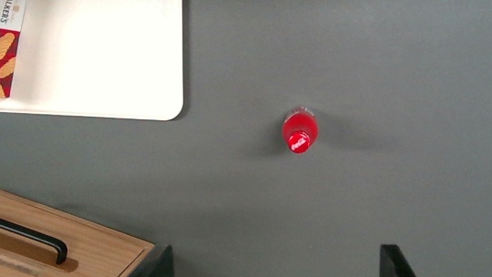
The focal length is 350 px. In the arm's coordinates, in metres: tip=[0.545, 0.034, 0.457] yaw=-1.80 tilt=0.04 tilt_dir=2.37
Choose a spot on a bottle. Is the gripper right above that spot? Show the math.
Bottle: at (300, 131)
Where the gripper would land: (293, 130)
Error right in the image ≈ 0.008 m
Error up in the image ≈ -0.001 m
Image right, in the arm's axes = (cos(yaw), sin(yaw)) = (cos(-1.80), sin(-1.80)) = (-0.227, -0.974)
Image up, in the arm's axes = (-sin(yaw), cos(yaw)) = (0.974, -0.227)
Move = error right × image right + error up × image up = 0.008 × (-0.227, -0.974) + (-0.001) × (0.974, -0.227) = (-0.003, -0.008) m
Target = tip + move = (0.545, 0.034) + (-0.003, -0.008) = (0.542, 0.026) m
Distance to move = √((-0.003)² + (-0.008)²) = 0.009 m
Lined up (within 0.02 m)? 0.009 < 0.02, so yes
